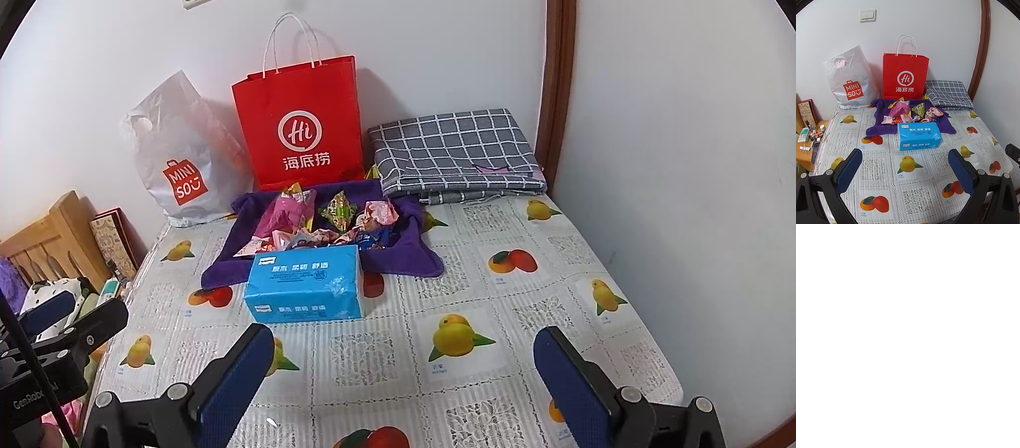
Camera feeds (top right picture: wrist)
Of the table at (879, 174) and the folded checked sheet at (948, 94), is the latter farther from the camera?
Yes
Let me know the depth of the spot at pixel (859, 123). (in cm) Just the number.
44.8
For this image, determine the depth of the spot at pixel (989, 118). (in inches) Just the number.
24.5
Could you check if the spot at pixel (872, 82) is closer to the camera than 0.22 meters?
No
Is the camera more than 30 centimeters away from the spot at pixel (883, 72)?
Yes
